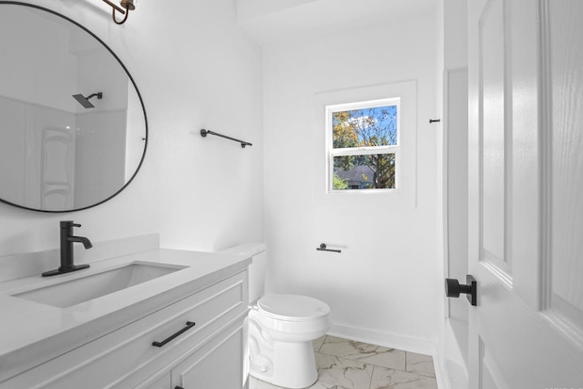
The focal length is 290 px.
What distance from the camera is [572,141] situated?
1.11ft

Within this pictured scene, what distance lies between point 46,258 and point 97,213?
25cm

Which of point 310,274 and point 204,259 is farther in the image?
point 310,274

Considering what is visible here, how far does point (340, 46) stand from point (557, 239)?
2371 millimetres

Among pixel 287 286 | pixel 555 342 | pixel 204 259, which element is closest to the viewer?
pixel 555 342

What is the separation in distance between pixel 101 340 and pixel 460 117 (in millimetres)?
1750

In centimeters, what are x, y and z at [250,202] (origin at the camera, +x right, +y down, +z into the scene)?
(-35, 6, 241)

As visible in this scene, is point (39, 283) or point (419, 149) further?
point (419, 149)

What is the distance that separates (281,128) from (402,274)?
1.57 meters

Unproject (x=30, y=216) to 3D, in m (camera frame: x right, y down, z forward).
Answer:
(-0.94, 0.08, 1.02)

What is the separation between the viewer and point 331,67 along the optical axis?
2398mm

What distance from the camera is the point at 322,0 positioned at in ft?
6.56

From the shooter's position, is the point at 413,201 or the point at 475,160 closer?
the point at 475,160

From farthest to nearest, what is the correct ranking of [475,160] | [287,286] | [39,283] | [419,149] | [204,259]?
[287,286], [419,149], [204,259], [39,283], [475,160]

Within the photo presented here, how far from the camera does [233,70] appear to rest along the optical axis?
7.25ft

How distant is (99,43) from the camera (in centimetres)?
124

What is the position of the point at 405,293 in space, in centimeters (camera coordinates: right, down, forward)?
(87, 76, 219)

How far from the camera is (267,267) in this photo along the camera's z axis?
8.55ft

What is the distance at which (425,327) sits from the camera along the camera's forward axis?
2131mm

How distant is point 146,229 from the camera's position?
147 cm

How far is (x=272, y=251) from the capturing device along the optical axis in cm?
259

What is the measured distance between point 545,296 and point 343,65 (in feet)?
7.55

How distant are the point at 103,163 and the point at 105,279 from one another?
0.50 metres
